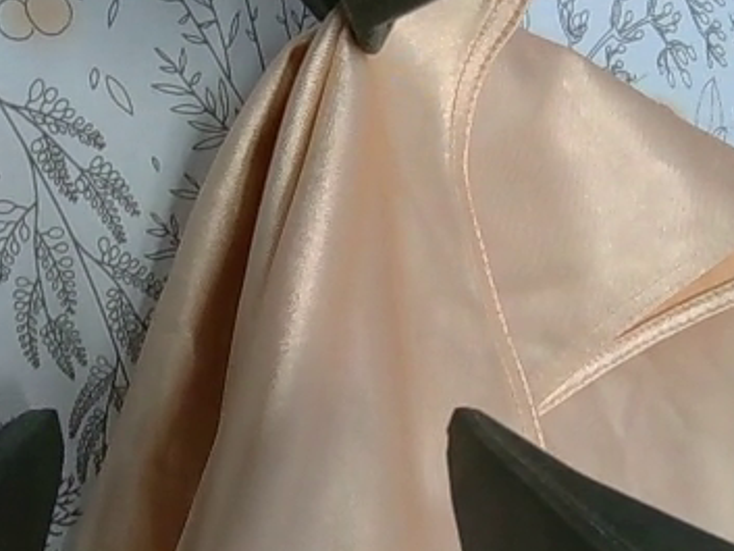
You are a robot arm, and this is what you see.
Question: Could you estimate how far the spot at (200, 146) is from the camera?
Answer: 18.2 centimetres

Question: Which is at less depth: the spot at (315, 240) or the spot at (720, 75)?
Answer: The spot at (315, 240)

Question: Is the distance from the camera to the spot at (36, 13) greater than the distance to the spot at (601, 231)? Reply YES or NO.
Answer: NO

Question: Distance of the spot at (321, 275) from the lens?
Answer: 16.7 centimetres

